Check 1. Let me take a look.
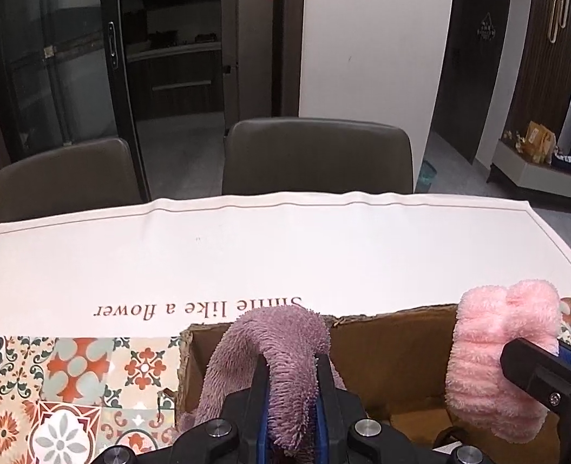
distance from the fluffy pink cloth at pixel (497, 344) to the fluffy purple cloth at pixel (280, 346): 3.9 inches
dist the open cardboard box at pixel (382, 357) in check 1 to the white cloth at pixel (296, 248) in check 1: 11.0 inches
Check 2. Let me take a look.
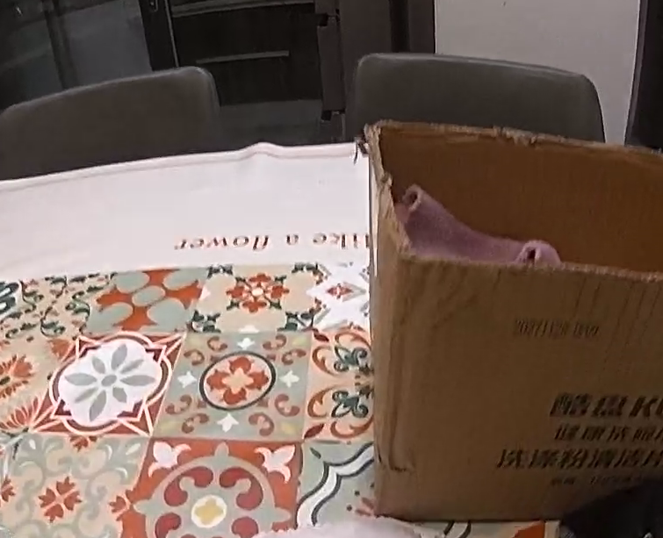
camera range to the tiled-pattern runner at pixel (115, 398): 13.2 inches
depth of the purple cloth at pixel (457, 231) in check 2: 12.0 inches
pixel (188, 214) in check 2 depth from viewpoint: 22.3 inches
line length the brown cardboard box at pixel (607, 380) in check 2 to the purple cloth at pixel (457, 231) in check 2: 5.4 inches
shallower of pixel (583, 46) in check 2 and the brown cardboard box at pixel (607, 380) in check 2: the brown cardboard box at pixel (607, 380) in check 2
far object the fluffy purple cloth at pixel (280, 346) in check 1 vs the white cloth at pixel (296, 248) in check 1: the white cloth
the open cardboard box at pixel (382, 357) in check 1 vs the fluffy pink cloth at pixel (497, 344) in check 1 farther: the open cardboard box
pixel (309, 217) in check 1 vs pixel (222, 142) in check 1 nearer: pixel (309, 217) in check 1
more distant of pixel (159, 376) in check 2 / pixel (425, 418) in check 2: pixel (159, 376) in check 2
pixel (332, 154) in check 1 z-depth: 24.9 inches
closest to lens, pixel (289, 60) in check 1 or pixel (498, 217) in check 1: pixel (498, 217) in check 1
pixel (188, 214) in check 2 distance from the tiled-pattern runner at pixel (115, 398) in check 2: 10.7 inches
